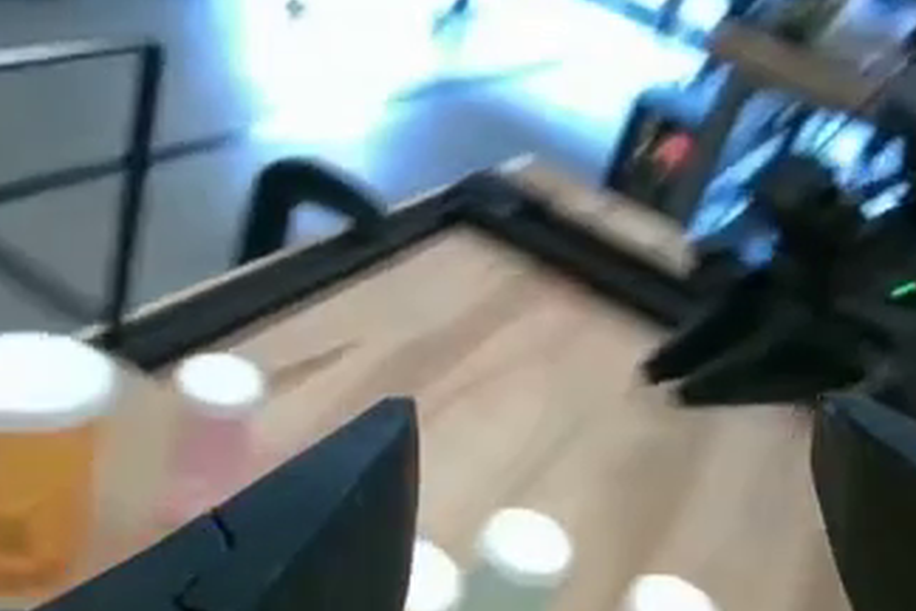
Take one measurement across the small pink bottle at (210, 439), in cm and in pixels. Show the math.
Actual size ~ 2.4 cm
Endpoints: (176, 437), (249, 443)
Size in the image = sqrt((249 - 176)**2 + (443 - 437)**2) = 73 px
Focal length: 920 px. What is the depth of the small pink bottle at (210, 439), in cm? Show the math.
Distance = focal length * actual size / size in the image = 920 * 2.4 / 73 = 30.2 cm
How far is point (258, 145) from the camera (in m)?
2.605
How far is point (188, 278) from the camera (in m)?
1.930
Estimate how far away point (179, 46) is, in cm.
304.6
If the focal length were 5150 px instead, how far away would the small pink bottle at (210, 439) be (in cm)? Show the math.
Distance = focal length * actual size / size in the image = 5150 * 2.4 / 73 = 169.3 cm
